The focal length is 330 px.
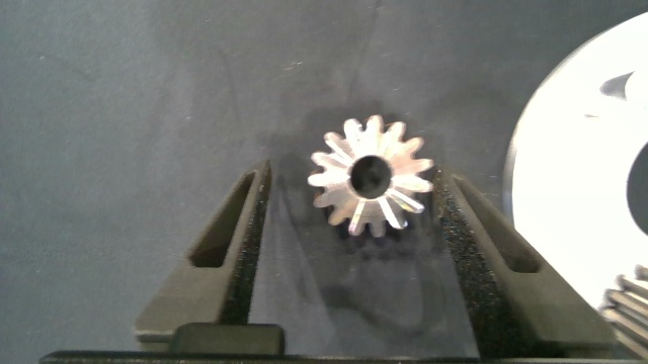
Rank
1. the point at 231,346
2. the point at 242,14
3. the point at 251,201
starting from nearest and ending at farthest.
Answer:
the point at 231,346, the point at 251,201, the point at 242,14

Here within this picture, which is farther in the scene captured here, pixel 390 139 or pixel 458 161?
pixel 458 161

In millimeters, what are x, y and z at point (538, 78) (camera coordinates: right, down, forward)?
(88, -42, 133)

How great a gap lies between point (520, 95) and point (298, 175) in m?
0.097

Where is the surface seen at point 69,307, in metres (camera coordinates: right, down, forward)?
(-0.115, 0.057, 0.147)

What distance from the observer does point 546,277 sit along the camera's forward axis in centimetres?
7.6

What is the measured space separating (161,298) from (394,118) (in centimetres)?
10.5

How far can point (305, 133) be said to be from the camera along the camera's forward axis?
13.6cm

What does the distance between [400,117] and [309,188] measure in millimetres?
48

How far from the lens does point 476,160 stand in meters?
0.137

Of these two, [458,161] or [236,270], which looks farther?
[458,161]

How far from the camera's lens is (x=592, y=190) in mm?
130

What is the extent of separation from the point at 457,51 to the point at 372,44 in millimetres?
34

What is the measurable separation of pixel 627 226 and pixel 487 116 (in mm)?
72

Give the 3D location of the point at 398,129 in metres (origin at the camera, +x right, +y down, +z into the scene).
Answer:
(0.026, -0.018, 0.115)

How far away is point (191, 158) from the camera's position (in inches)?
5.42

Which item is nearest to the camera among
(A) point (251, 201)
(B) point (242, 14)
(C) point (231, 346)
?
(C) point (231, 346)

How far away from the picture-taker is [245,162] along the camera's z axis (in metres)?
0.138

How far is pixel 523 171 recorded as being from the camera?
12.9 cm

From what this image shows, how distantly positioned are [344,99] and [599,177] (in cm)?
10.6

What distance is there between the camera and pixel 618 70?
0.124 m

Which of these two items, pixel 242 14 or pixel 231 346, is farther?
pixel 242 14

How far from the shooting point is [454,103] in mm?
134
